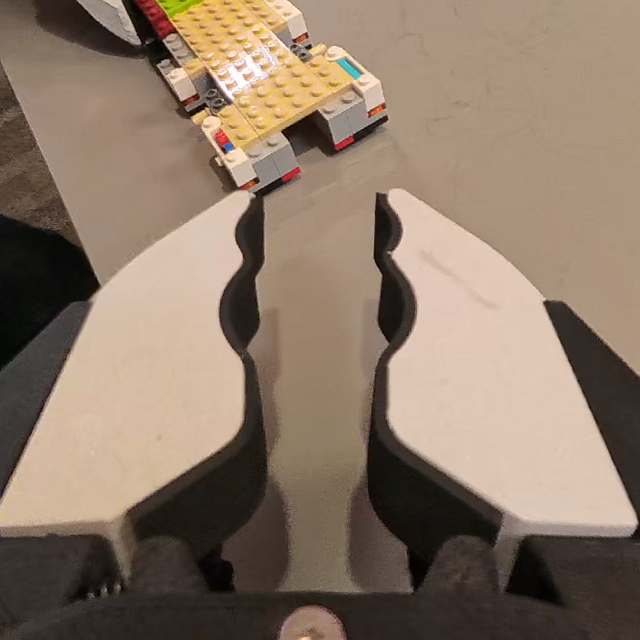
Relative to the camera, pixel 5,283 sits at a depth of 39cm.
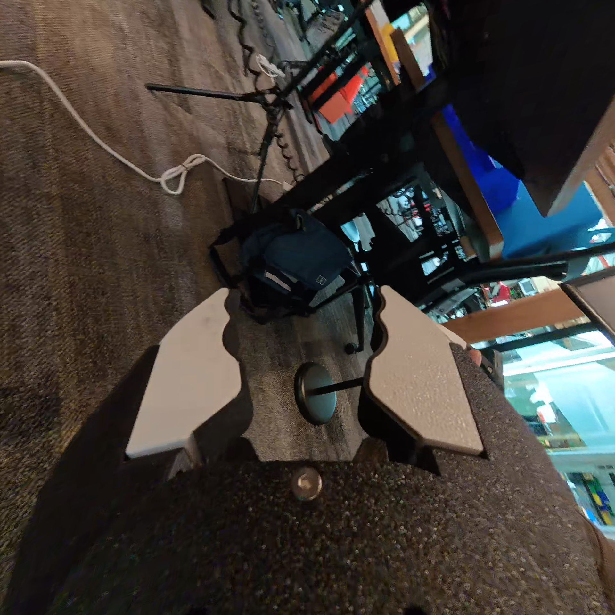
Relative to the camera, pixel 341,138 sits at a depth of 162cm.
